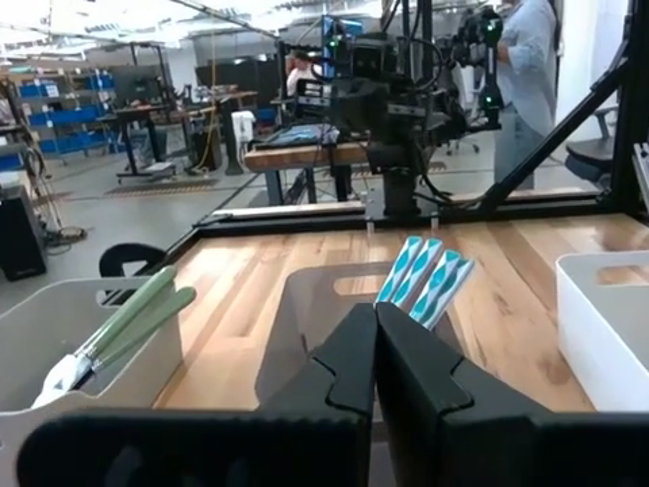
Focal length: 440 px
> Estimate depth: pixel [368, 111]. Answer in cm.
53.8 cm.
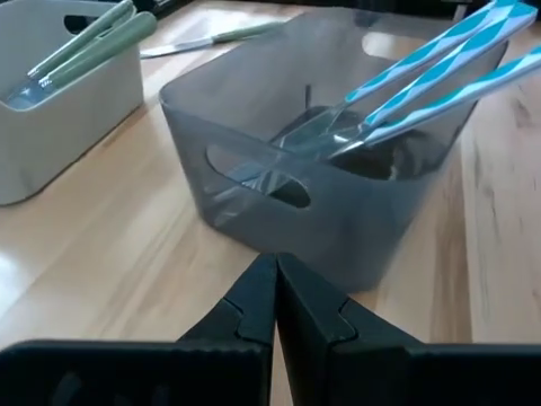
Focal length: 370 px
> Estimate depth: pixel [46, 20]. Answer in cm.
33.9 cm.
